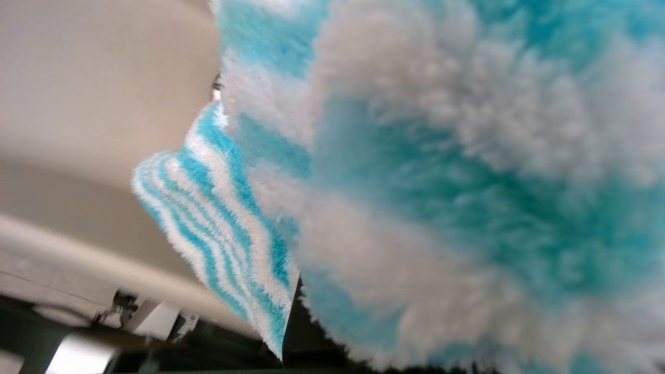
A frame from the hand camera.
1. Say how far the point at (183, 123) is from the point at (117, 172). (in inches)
3.7in
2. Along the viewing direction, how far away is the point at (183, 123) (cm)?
41.4cm
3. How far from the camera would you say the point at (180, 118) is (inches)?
16.3in
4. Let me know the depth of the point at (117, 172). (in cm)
39.0cm
